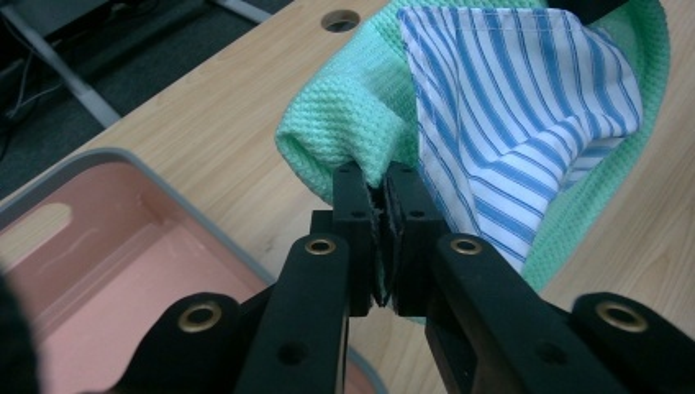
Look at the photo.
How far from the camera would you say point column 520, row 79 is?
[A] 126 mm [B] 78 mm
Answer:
[A]
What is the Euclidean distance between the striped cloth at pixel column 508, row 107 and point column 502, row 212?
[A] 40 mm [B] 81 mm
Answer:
[A]
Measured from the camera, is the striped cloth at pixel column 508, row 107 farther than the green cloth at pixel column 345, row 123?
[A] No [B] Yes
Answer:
[B]
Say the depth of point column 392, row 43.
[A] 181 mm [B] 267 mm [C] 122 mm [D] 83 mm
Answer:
[C]
